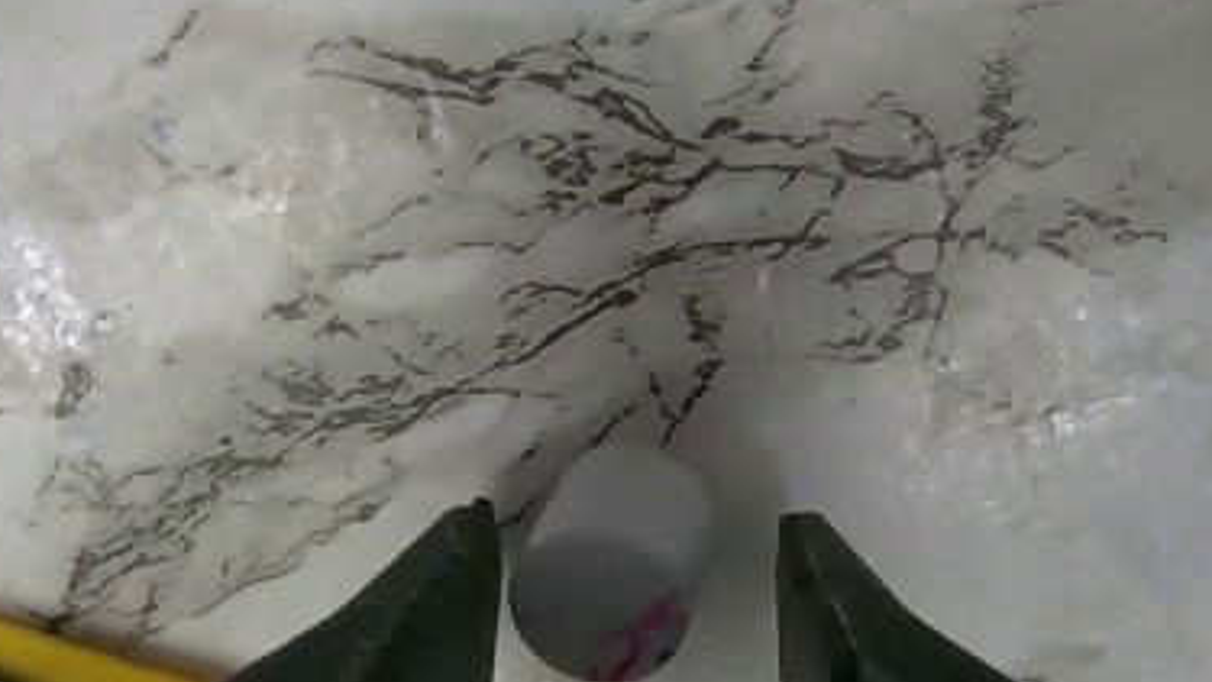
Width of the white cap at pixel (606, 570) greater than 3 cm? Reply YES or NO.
NO.
